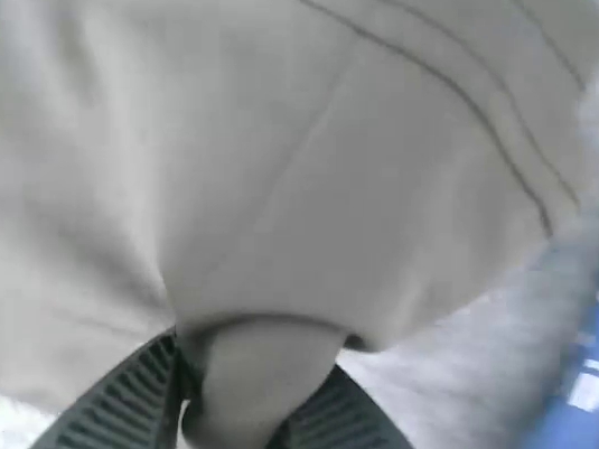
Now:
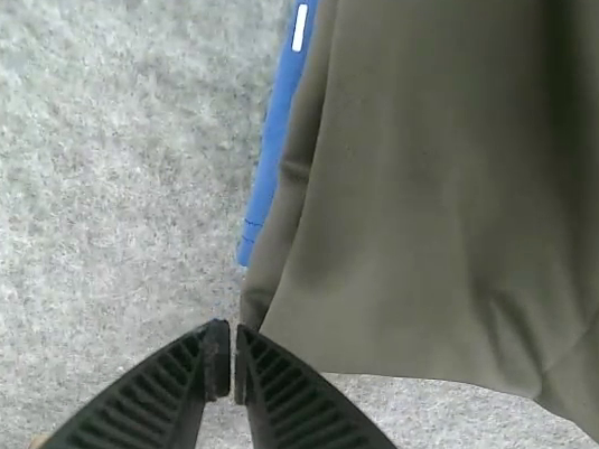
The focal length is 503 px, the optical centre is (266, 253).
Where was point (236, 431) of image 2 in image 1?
out of view
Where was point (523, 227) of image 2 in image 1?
out of view
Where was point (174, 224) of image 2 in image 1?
out of view
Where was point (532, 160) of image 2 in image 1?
out of view
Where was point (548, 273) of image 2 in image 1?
out of view
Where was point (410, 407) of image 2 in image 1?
out of view
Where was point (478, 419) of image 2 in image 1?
out of view
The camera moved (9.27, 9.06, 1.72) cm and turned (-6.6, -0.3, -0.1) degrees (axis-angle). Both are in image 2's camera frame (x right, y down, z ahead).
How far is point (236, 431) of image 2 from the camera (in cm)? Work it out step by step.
In image 1: out of view, so can't triangulate
Depth ≈ 26.0 cm
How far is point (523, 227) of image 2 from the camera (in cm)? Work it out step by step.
In image 1: out of view, so can't triangulate
Depth ≈ 14.6 cm
